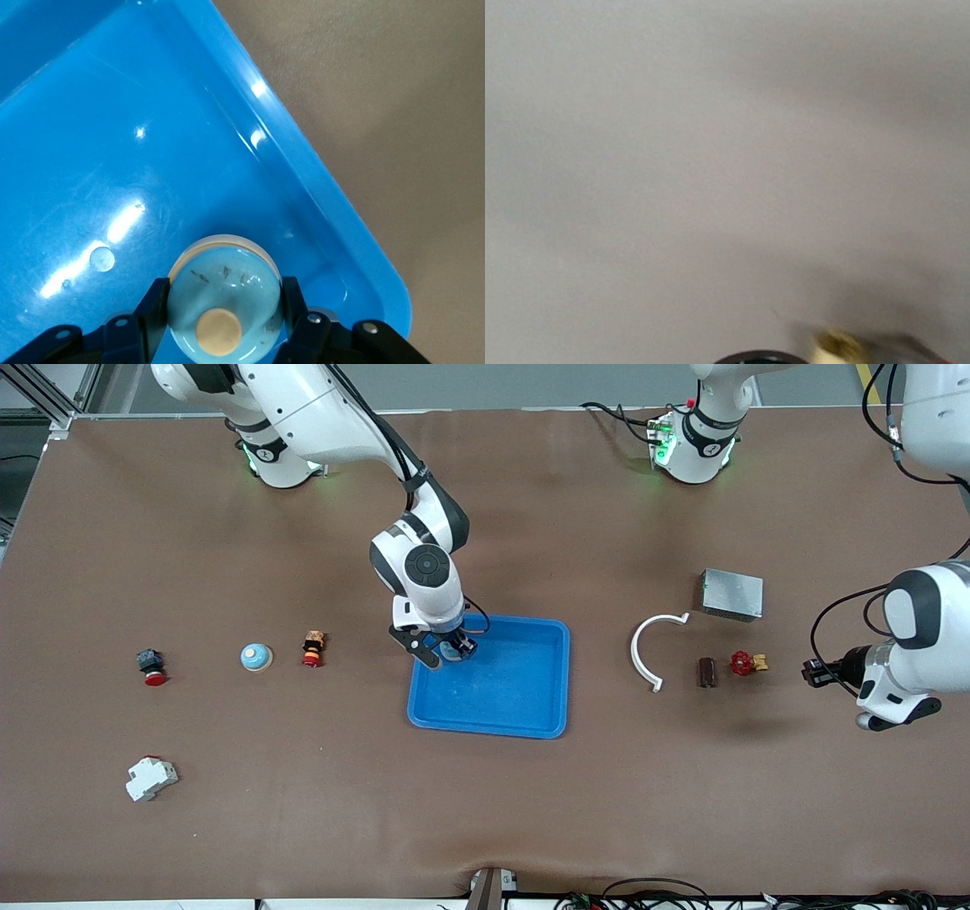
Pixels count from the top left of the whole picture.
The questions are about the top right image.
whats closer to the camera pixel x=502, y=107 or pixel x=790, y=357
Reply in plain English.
The closer one is pixel x=790, y=357.

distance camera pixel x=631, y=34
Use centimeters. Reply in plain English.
Around 25.8 centimetres.

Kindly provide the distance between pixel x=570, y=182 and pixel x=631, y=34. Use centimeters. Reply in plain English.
Around 7.5 centimetres.

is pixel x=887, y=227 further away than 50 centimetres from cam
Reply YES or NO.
NO

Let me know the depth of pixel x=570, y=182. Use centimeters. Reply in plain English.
28.3 centimetres or so.

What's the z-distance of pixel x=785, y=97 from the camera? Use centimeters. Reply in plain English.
It's 25.3 centimetres away.

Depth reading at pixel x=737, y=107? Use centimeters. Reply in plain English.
That's 25.8 centimetres.

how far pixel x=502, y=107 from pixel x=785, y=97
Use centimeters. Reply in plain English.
About 12.9 centimetres.

